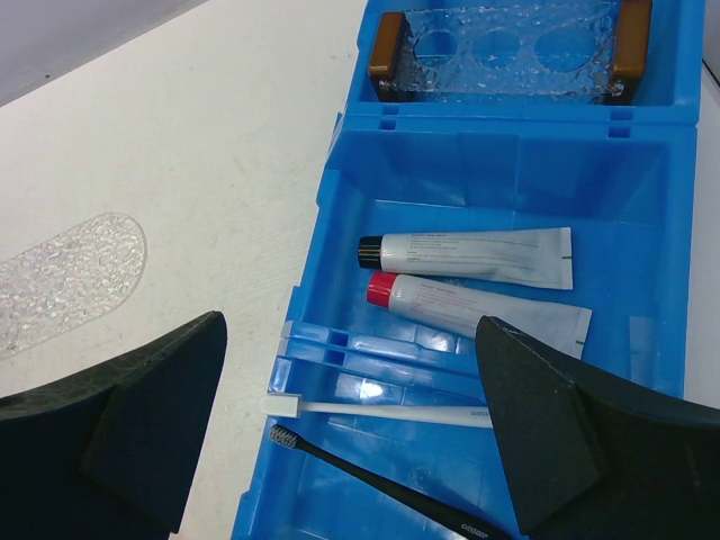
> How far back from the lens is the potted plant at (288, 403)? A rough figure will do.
Not in frame
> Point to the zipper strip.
Not in view
> Out of the surface at (691, 30) and the surface at (315, 241), which is closer in?
The surface at (691, 30)
> Where in the image can you see the blue bin?
(506, 158)
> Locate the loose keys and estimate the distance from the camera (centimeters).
Not found
